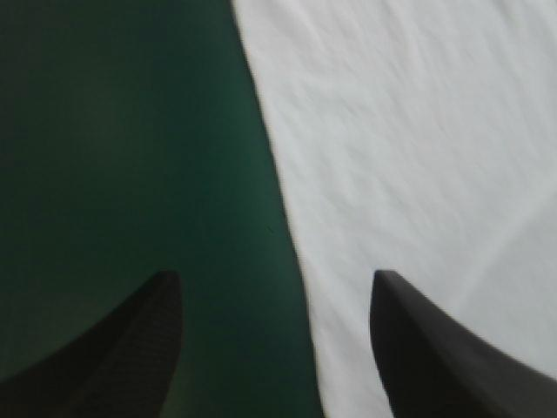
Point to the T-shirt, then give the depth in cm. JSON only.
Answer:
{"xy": [418, 131], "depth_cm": 27.6}

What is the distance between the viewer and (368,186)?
26.8 centimetres

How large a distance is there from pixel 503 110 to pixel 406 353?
23.6 centimetres

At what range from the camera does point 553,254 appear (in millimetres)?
254

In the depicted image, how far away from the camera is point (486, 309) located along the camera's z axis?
24.8 centimetres

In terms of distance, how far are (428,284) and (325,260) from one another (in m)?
0.062

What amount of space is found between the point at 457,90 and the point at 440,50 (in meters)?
0.030

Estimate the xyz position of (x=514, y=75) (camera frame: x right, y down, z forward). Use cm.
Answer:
(15.6, -7.3, 28.3)

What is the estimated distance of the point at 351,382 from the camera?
0.242m

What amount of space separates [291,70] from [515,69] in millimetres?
146

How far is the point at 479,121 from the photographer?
0.912 feet

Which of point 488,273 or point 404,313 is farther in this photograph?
point 488,273

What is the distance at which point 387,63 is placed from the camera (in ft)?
0.931

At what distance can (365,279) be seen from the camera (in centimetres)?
25.5

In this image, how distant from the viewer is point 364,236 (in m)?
0.262

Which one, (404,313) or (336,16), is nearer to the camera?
(404,313)

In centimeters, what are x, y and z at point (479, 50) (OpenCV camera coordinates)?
(13.5, -9.1, 28.9)
